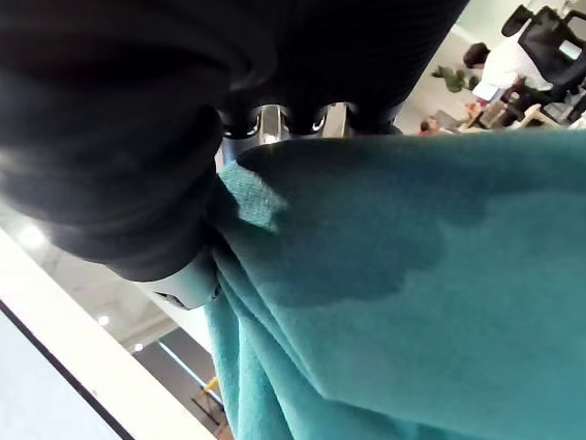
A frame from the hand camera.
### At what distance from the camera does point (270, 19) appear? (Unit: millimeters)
~52mm

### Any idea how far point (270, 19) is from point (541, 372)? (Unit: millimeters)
~88mm

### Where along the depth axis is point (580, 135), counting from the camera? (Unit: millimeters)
~63mm

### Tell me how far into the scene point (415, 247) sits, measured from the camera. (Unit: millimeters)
~68mm

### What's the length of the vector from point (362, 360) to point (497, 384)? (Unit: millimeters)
~30mm

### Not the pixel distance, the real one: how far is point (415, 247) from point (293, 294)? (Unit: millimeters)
~30mm

